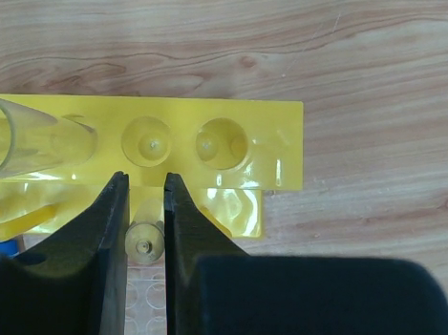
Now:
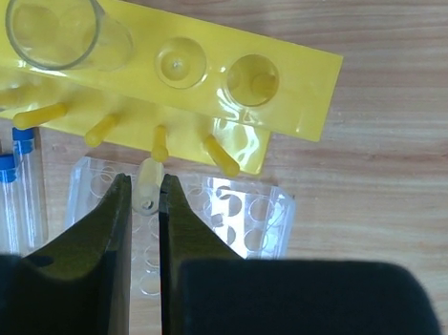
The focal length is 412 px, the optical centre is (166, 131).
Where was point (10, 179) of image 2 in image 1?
hidden
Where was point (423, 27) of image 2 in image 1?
[384, 86]
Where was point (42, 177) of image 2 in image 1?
hidden
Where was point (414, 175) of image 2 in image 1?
[414, 232]
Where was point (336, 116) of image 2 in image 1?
[321, 185]
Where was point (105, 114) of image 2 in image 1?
hidden
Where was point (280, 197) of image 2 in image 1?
hidden
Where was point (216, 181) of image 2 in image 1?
hidden
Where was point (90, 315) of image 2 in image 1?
on the gripper
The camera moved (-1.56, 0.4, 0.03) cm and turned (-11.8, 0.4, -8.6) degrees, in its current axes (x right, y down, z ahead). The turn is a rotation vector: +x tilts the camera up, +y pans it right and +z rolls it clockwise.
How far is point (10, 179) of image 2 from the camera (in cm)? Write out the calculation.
In image 1: hidden, so can't triangulate
Depth by eye ≈ 26.7 cm
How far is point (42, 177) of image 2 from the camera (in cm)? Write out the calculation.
In image 1: hidden, so can't triangulate
Depth by eye ≈ 27.2 cm
